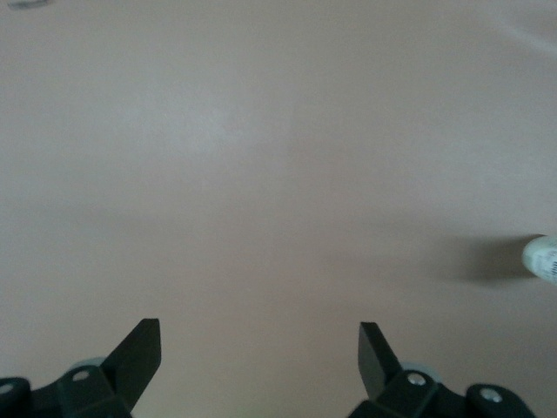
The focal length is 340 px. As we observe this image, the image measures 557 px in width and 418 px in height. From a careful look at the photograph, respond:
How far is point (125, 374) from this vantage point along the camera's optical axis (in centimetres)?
11.7

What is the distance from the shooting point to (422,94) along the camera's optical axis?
55.7cm

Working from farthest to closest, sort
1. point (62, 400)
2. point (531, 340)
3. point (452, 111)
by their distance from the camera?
point (531, 340), point (452, 111), point (62, 400)

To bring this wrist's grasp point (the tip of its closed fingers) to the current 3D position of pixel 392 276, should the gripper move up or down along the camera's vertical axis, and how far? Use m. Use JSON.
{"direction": "down", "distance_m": 0.051}

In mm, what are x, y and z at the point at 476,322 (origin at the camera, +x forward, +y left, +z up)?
(596, -348, -196)

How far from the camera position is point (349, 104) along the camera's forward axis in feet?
1.871

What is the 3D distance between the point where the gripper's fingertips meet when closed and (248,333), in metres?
0.508

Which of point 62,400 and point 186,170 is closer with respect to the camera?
point 62,400

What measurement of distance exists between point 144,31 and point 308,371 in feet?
2.255

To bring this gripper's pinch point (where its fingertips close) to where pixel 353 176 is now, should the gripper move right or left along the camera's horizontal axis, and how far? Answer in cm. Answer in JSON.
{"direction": "right", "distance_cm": 13.6}

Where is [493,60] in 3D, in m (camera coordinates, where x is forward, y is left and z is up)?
(0.540, -0.342, 0.246)

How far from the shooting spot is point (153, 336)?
0.473 feet

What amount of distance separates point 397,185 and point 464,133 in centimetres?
13.7

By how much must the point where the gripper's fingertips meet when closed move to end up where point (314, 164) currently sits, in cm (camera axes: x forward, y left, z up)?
(42.4, -6.8, 14.7)

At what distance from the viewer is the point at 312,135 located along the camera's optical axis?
58.3 centimetres

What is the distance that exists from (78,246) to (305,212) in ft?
1.465

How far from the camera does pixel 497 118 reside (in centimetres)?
55.0

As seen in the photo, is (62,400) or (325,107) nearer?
(62,400)

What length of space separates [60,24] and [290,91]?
1.417 feet

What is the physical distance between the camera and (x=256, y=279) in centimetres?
62.6

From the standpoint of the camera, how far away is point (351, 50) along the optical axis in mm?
559

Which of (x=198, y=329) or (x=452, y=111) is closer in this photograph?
(x=452, y=111)

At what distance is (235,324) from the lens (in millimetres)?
641

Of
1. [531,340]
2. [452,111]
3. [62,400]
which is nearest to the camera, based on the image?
[62,400]

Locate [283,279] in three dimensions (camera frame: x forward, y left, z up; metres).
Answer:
(0.620, -0.004, -0.122)

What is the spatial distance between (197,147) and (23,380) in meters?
0.537

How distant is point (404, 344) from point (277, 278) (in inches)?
10.31
